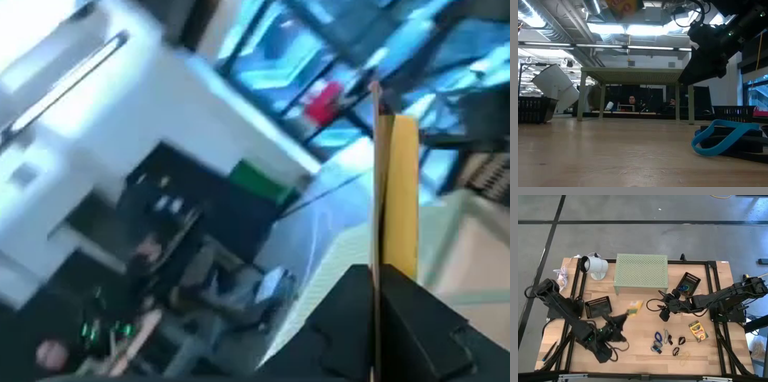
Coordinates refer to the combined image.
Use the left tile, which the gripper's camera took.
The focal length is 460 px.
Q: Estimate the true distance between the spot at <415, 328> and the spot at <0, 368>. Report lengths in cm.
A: 405.6 cm.
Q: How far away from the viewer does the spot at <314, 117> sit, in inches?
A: 111.1 in.
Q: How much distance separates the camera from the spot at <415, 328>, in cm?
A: 6.9 cm.
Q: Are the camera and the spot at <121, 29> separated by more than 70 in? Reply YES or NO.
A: YES.
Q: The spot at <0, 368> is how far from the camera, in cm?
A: 349.4 cm.
